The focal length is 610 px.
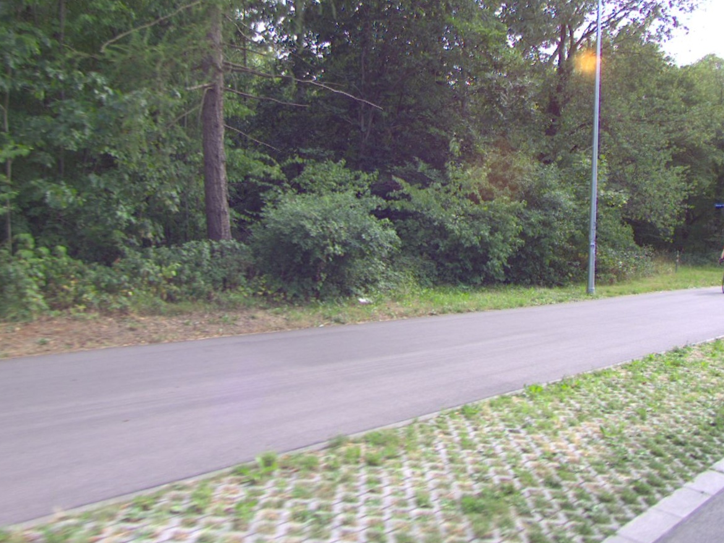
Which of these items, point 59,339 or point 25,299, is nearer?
point 59,339

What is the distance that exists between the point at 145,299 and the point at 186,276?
3.18ft

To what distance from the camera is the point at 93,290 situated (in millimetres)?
8849

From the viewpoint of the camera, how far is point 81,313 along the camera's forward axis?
826cm

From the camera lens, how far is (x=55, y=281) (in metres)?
8.89

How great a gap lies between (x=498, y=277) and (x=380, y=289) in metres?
5.34

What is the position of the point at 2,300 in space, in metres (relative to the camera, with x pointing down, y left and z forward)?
(0.37, 4.75, 7.81)

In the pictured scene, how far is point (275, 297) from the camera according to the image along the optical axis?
10.5 metres

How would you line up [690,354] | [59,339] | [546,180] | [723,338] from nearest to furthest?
1. [59,339]
2. [690,354]
3. [723,338]
4. [546,180]

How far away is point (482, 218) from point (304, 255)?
5.87 meters

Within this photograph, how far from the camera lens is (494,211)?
15204 millimetres

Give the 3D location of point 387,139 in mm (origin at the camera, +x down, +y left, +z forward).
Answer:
(-4566, -890, 21977)

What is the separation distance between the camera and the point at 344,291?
1174cm

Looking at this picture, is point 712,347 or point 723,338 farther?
point 723,338

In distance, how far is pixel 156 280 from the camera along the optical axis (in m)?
9.64

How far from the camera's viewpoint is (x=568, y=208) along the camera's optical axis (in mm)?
17907

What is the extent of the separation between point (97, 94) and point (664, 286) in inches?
660

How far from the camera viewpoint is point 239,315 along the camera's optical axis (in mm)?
9252

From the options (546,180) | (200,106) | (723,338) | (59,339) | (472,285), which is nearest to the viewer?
(59,339)

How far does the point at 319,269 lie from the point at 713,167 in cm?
3769

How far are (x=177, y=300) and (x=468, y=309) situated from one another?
18.1ft

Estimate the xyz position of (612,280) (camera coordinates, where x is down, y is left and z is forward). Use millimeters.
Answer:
(253, -7650, 19446)

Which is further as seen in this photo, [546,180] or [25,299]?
[546,180]
